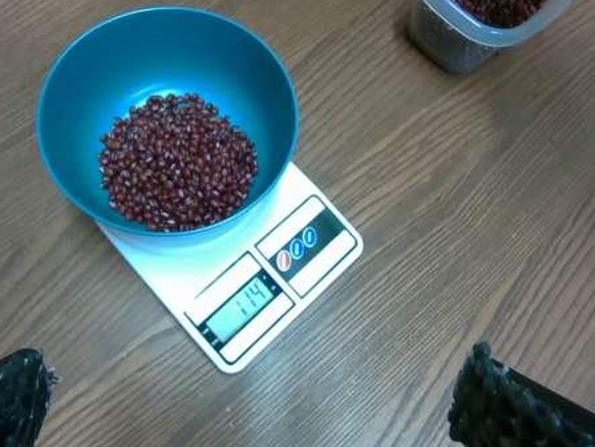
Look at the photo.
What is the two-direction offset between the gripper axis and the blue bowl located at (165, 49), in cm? Left 7.2 centimetres and up 4.6 centimetres.
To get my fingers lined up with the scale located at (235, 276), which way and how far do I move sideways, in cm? Left 1.8 centimetres.
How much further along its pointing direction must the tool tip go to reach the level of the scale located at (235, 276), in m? 0.207 metres.
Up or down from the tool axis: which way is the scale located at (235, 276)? Down.
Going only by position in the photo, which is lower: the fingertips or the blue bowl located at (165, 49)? The fingertips.
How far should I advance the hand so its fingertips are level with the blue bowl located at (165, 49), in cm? 28.0 centimetres.
